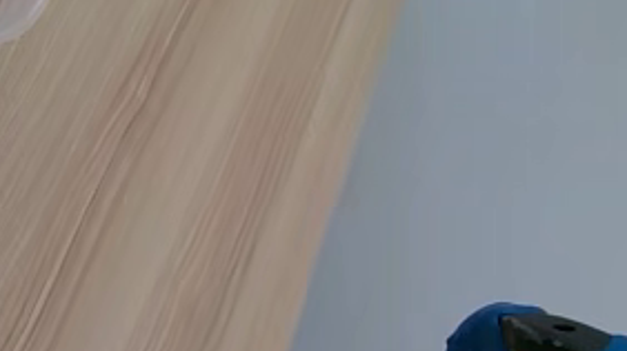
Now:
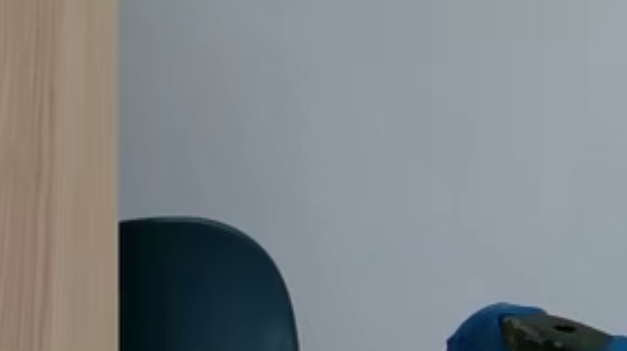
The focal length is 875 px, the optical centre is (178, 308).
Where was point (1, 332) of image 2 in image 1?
out of view
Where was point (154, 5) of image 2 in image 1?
[375, 181]
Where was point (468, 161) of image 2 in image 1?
out of view
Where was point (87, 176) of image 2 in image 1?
[257, 344]
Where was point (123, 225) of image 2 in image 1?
out of view
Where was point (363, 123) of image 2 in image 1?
out of view
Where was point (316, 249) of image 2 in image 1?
out of view
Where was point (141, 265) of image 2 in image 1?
out of view
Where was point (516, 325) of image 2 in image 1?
on the gripper
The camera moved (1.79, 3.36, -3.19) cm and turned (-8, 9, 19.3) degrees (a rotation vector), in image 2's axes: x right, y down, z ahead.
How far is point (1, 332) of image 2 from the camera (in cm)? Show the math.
Match in image 1: out of view, so can't triangulate
Depth by eye ~ 50.6 cm
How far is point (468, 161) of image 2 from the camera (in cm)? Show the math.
Match in image 1: out of view, so can't triangulate
Depth by eye ~ 106.6 cm
